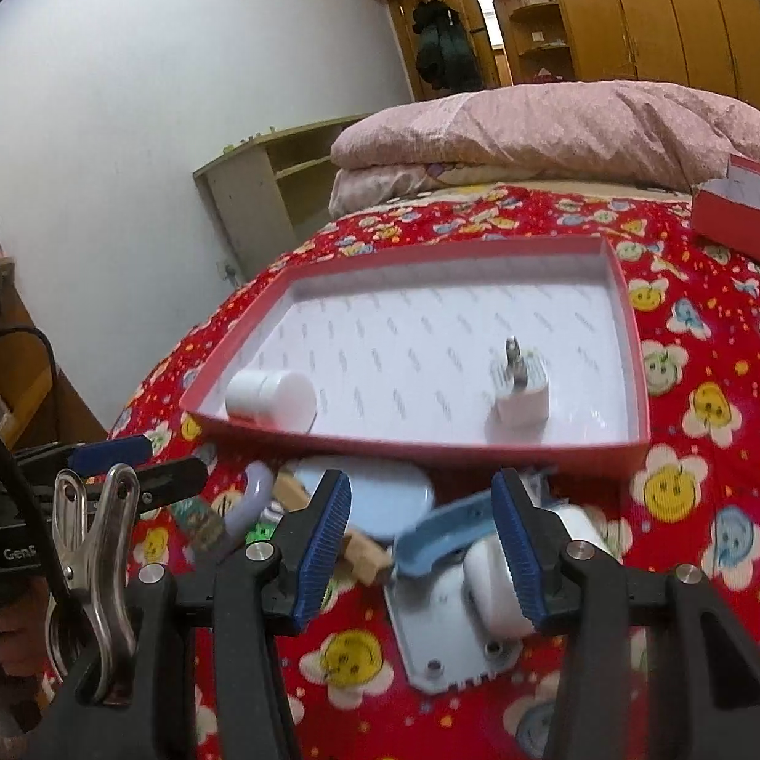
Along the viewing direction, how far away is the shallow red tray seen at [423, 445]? Depth: 15.7 centimeters.
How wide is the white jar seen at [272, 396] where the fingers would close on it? That'd be about 3.2 centimeters.
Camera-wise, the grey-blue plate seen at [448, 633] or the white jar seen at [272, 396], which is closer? The grey-blue plate is closer to the camera.
